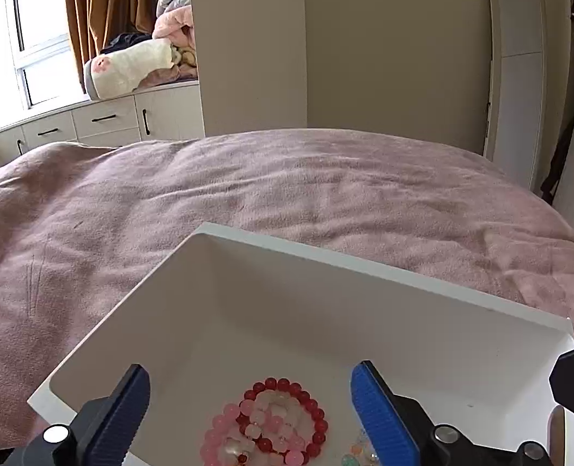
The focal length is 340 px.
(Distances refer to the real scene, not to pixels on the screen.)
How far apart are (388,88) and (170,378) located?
4.221 ft

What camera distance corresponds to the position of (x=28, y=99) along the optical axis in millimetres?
1763

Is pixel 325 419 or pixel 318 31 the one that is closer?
pixel 325 419

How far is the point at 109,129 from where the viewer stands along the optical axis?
1.44 m

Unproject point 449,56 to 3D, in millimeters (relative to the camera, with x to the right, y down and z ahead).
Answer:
(678, -745, 1126)

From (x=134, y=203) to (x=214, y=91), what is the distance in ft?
2.62

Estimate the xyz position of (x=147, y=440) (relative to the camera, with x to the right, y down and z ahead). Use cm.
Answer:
(-9.7, 14.6, 19.0)

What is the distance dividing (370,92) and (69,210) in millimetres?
1136

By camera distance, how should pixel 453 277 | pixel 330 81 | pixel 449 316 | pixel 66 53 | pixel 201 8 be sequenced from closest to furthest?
pixel 449 316 → pixel 453 277 → pixel 201 8 → pixel 330 81 → pixel 66 53

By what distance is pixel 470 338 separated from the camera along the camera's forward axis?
191mm

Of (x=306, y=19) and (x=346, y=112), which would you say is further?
(x=346, y=112)

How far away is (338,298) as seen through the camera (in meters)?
0.22

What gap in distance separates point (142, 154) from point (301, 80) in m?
0.70

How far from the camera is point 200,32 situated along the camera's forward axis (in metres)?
0.98

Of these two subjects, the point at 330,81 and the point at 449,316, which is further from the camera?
the point at 330,81

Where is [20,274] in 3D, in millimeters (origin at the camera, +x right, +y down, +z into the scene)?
(-313, 37, 302)

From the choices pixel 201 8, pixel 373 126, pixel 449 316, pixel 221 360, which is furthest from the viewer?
pixel 373 126

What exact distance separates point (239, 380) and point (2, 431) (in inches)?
8.28

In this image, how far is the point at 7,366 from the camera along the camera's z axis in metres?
0.20

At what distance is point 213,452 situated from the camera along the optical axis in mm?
188

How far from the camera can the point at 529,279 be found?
1.068 feet

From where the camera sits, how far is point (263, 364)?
0.841 ft

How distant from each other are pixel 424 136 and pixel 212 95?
34.13 inches
